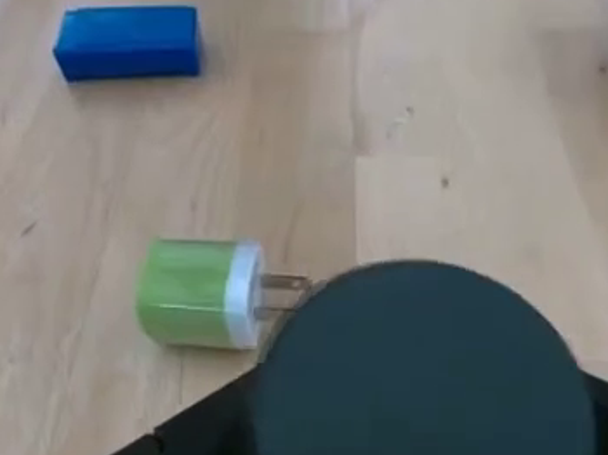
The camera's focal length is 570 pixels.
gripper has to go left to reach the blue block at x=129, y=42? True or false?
True

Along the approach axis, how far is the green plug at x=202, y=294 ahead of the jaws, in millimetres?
60 mm

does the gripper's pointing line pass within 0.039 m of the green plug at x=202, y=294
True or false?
False

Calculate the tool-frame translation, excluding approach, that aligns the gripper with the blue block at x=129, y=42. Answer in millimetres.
Left 113 mm; up 72 mm

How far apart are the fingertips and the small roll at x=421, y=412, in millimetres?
37 mm

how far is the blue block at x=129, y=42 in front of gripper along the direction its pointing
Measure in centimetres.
17.9 cm

